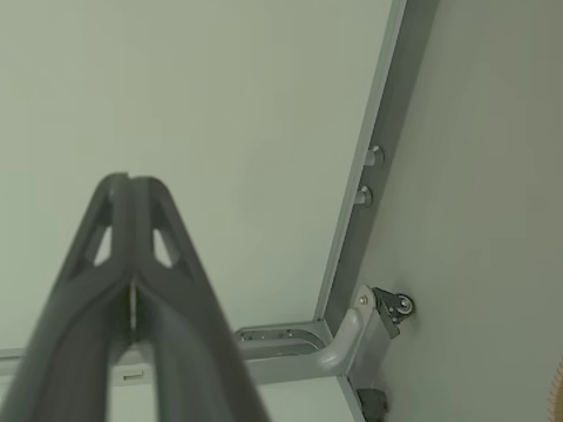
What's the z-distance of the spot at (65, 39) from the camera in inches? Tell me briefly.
I'd say 28.8in.
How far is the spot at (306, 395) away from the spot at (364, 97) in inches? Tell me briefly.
Around 22.0in.
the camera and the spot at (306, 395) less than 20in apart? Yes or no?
no
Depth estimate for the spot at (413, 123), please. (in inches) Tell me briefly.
Looks like 39.5in.
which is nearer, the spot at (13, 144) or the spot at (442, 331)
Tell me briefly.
It's the spot at (13, 144).
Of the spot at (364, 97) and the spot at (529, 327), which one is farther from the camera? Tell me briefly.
My answer is the spot at (364, 97).
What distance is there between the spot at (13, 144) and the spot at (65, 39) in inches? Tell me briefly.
Close to 7.4in.
